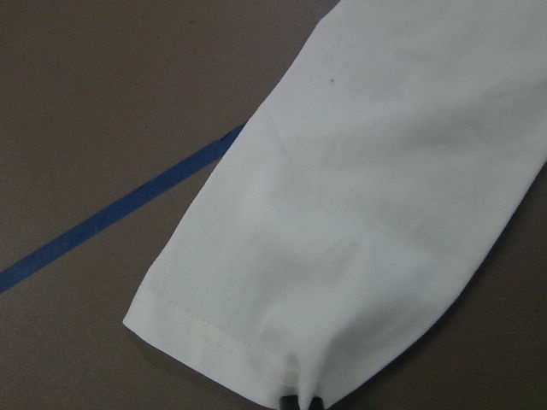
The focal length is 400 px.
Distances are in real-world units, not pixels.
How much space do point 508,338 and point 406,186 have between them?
76 millimetres

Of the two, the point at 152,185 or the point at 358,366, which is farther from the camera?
the point at 152,185

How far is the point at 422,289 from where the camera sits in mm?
169

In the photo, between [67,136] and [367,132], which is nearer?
[367,132]

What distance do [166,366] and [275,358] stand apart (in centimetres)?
4.9

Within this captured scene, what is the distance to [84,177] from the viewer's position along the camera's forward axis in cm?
21.1

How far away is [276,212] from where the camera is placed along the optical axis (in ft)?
0.618

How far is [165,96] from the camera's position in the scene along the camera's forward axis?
223 millimetres

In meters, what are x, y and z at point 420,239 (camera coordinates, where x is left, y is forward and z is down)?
(-0.065, 0.176, 0.014)

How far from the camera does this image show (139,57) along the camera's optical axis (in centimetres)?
23.5

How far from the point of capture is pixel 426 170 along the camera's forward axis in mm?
185

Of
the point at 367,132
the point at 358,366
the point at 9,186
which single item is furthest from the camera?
the point at 9,186

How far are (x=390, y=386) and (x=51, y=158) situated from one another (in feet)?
0.670

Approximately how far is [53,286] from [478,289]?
0.196m

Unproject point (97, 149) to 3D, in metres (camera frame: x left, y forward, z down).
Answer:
(0.096, 0.216, -0.031)

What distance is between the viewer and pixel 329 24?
0.725ft

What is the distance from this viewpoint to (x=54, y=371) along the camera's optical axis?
0.587 feet

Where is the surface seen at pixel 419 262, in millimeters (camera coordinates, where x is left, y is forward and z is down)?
(-63, 173, 24)

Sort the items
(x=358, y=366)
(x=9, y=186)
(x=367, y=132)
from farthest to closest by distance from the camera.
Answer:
(x=9, y=186), (x=367, y=132), (x=358, y=366)

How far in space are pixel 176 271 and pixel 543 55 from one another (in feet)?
0.682

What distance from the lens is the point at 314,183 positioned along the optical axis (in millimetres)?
191

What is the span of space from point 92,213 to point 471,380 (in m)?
0.190

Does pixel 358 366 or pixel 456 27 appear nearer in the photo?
pixel 358 366
